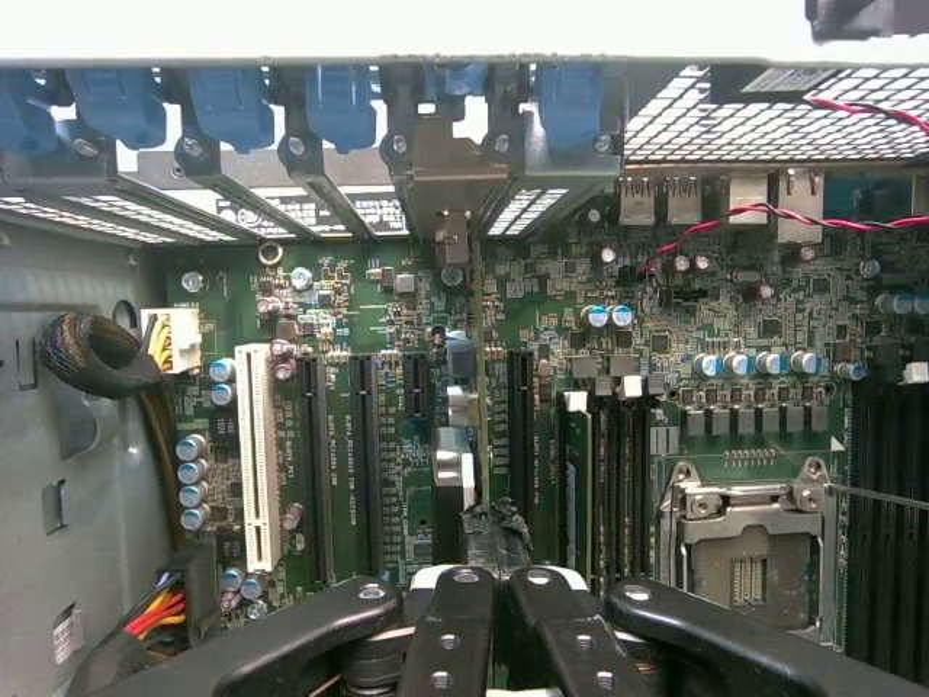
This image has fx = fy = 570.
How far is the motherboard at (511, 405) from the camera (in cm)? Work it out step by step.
Real size ≈ 27.3 cm
Edge pixels: (177, 395), (850, 417)
Size in pixels = √((850 − 177)² + (417 − 395)²) = 673 px
Distance = focal length × real size ÷ size in pixels = 570 × 27.3 ÷ 673 = 23.1 cm
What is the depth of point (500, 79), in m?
0.111
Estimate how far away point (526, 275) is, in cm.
22.5
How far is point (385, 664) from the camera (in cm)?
8.8
